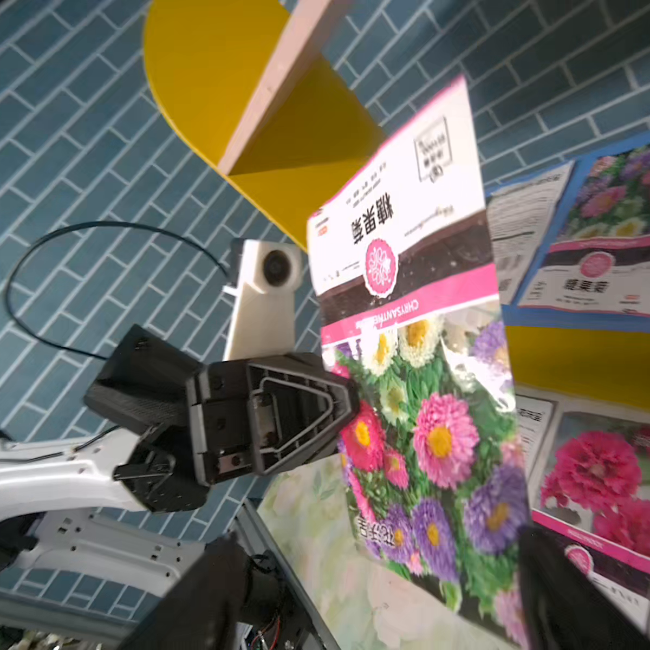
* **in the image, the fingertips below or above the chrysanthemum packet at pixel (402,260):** below
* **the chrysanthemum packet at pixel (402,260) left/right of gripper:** right
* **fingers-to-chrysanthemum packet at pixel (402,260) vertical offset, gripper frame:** up by 0.047 m
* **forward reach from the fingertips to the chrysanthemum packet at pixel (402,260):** 0.084 m
